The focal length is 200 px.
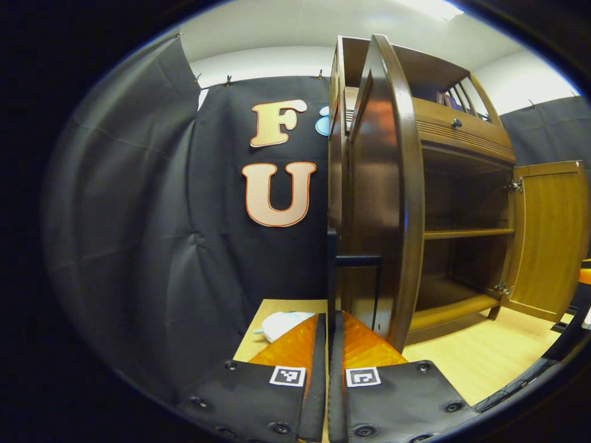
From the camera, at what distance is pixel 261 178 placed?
2.797ft

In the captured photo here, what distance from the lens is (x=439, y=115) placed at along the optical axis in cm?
32.2

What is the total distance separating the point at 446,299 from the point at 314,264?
1.928ft

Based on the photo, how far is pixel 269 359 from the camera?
0.241 ft

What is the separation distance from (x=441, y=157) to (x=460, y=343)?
0.634 m

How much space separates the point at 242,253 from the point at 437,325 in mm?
867

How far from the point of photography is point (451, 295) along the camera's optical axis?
502mm

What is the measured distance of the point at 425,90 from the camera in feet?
1.915

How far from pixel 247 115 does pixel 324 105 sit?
1.296ft

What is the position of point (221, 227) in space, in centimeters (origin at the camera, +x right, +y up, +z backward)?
(-35.8, -3.3, -90.8)

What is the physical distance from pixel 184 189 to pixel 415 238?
0.915 m

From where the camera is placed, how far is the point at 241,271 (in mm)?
939

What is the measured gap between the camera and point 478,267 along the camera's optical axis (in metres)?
0.486

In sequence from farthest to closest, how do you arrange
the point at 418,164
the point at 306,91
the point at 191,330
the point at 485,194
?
the point at 306,91
the point at 191,330
the point at 485,194
the point at 418,164

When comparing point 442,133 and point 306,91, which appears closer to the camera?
point 442,133

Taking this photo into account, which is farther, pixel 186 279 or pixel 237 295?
pixel 237 295

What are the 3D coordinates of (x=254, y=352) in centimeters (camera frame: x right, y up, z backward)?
(-13.2, -39.8, -41.7)

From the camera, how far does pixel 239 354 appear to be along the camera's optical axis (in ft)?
1.323

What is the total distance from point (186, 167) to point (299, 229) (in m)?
0.630

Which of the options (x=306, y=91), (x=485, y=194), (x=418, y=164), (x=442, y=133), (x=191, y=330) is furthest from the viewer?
(x=306, y=91)

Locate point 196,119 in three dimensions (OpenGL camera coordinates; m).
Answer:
(-0.560, 0.603, -0.823)

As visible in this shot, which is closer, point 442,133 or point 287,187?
point 442,133

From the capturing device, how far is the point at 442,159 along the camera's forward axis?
1.334 feet
